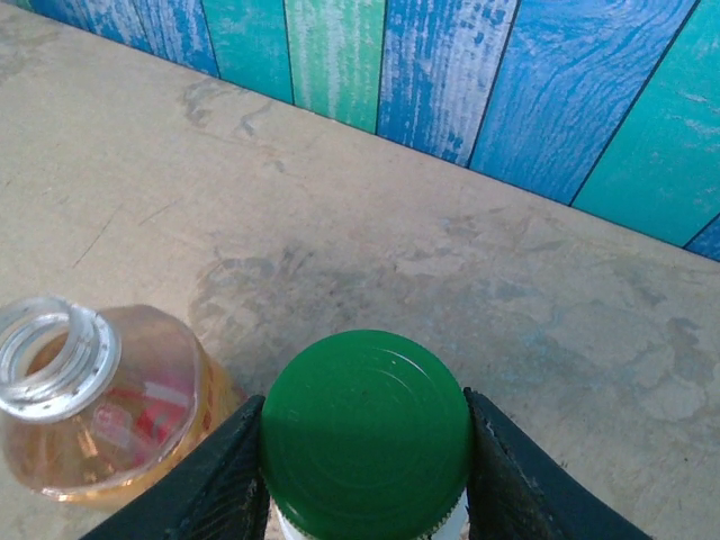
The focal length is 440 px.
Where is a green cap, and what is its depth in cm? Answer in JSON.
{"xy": [366, 438], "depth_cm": 8.0}
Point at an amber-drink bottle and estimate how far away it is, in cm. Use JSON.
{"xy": [114, 393], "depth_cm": 12.8}
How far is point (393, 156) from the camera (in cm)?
39.3
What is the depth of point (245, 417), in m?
0.080
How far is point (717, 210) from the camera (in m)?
0.326
